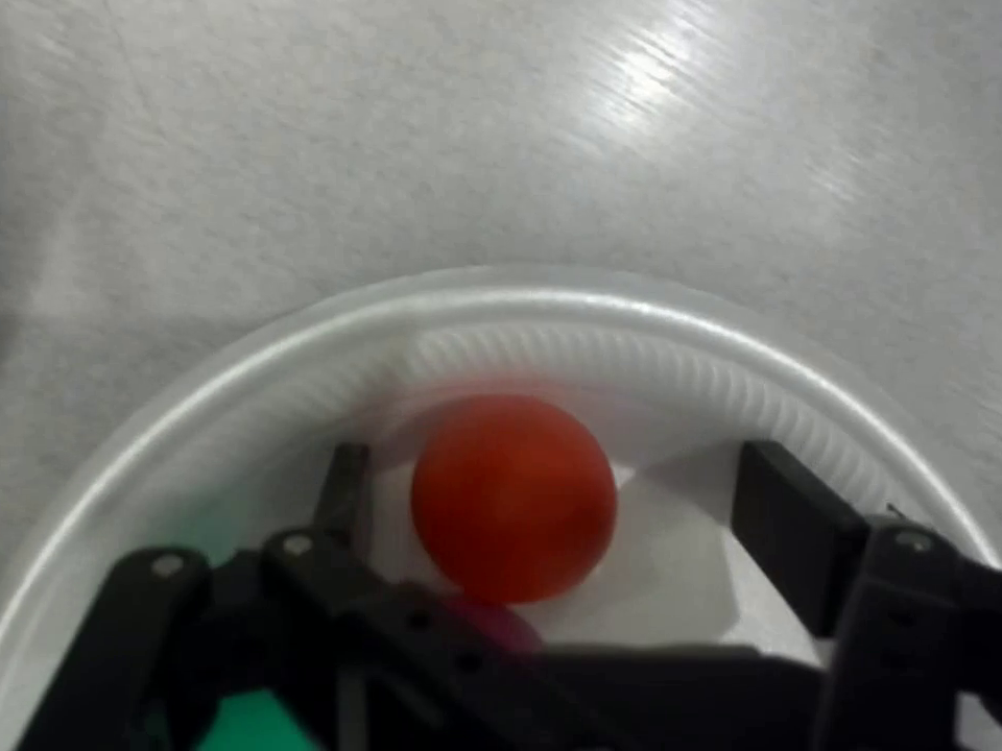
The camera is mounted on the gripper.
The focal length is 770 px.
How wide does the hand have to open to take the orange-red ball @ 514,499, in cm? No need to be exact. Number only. 4
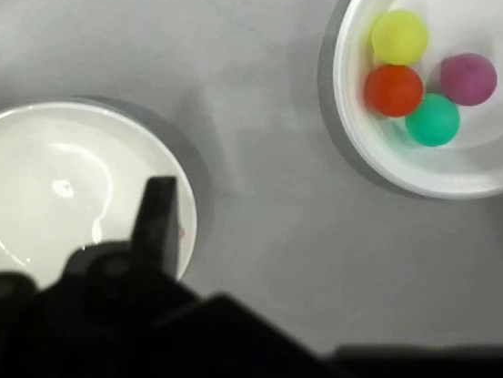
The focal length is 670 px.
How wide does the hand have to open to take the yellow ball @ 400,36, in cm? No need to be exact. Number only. 4
